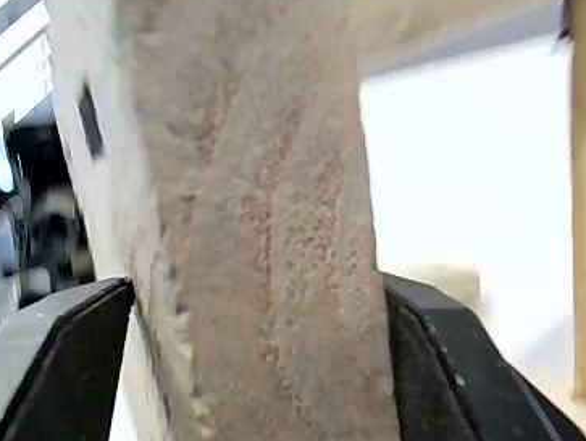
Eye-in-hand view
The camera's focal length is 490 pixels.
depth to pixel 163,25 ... 6.5 cm
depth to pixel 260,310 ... 7.1 cm
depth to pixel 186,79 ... 6.7 cm
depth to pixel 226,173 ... 6.9 cm
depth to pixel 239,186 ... 7.0 cm
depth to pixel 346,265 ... 7.5 cm
